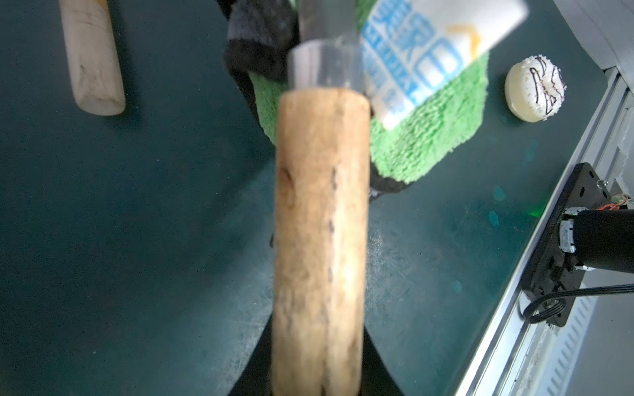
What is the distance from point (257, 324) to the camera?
15.9 centimetres

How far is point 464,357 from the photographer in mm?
213

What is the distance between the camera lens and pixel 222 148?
6.45 inches

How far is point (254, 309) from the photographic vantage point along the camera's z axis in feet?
0.523

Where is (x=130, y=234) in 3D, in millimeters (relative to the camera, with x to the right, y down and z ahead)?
(-117, 25, 141)

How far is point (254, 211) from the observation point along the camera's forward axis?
0.167 meters

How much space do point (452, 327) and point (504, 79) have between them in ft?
0.908

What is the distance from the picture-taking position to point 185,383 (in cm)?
14.2

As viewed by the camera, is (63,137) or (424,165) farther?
(63,137)

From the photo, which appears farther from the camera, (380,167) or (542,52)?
(542,52)

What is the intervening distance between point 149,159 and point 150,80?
0.171ft

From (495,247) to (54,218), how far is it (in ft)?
1.205

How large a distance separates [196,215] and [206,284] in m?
0.045

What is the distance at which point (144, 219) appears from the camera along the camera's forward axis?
0.144 meters

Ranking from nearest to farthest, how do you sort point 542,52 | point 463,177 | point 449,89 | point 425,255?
point 449,89 → point 425,255 → point 463,177 → point 542,52

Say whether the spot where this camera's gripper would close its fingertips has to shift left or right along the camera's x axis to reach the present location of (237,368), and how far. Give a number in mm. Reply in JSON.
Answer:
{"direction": "left", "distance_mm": 53}

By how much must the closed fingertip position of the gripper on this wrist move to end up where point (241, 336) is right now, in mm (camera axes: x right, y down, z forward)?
(-51, 44, 60)

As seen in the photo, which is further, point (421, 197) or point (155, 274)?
point (421, 197)

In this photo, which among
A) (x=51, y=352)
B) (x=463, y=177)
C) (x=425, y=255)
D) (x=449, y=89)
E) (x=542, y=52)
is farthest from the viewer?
(x=542, y=52)

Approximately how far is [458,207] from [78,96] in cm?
30.5

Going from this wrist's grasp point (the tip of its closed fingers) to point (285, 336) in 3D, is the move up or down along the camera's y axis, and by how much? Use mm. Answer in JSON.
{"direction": "up", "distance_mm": 19}

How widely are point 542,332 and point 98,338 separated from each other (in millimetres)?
403

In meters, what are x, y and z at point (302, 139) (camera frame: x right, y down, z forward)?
(-0.002, -0.011, 0.049)

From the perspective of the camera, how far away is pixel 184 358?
14.3 cm

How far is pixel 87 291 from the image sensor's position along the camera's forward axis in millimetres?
132

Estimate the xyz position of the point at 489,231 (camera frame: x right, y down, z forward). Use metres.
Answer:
(0.188, 0.039, 0.238)

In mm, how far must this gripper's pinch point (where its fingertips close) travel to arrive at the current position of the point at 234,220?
94
